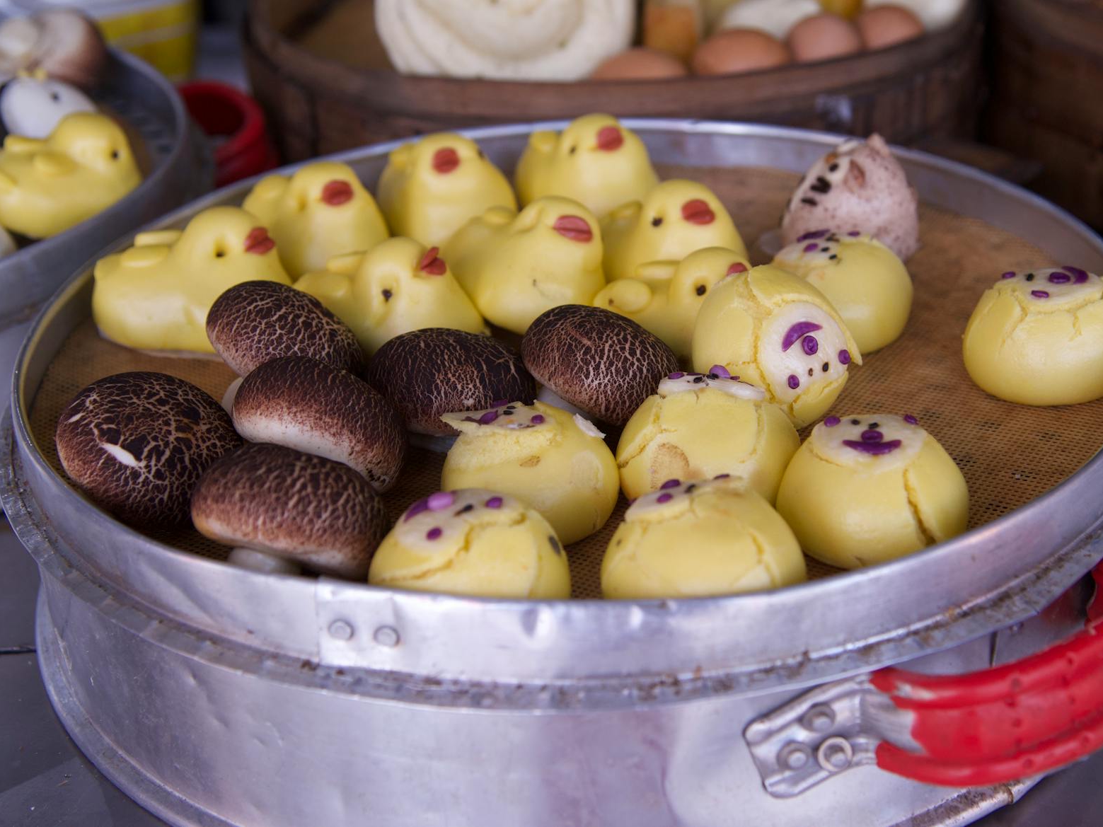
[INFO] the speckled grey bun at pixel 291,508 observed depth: 55.6 centimeters
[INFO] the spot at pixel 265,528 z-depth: 55.4 centimeters
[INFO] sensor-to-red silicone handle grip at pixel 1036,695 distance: 54.1 centimeters
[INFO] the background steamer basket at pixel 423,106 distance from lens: 91.6 centimeters
